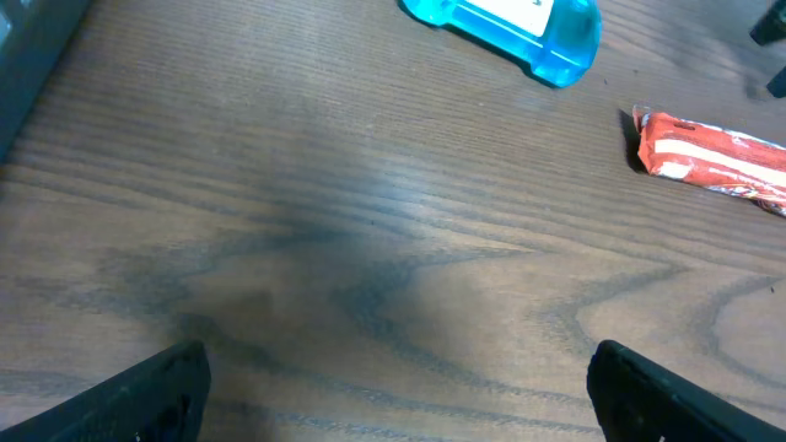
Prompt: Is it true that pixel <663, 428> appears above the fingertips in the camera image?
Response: No.

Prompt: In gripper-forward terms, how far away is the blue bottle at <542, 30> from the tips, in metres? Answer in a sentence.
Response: The blue bottle at <542, 30> lies ahead of the gripper tips, along the gripper axis, by 0.206 metres.

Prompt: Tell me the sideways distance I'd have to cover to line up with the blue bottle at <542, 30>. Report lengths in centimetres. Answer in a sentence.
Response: The side offset from the fingertips to the blue bottle at <542, 30> works out to 9.2 centimetres right.

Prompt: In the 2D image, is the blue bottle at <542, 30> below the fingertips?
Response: No.

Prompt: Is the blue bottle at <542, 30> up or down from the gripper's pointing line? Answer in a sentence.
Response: In the gripper frame, the vertical direction toward the blue bottle at <542, 30> is up.

